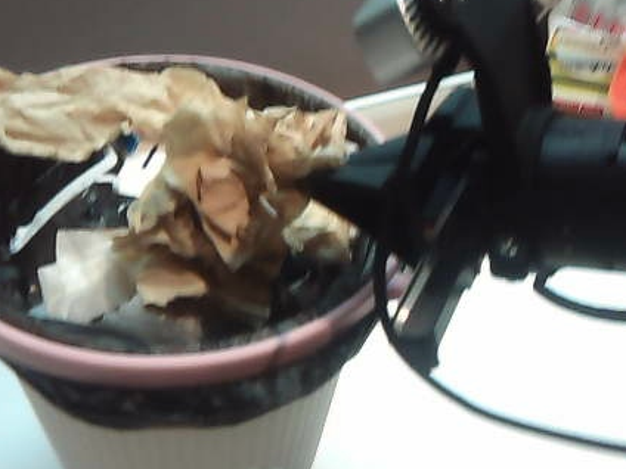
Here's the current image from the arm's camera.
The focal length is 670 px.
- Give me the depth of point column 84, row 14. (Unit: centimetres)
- Roughly 62.4 cm.
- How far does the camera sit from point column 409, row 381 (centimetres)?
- Depth: 58.7 cm.
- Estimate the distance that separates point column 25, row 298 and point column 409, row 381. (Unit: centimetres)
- They're about 35.6 cm apart.
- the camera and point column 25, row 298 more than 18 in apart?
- nope
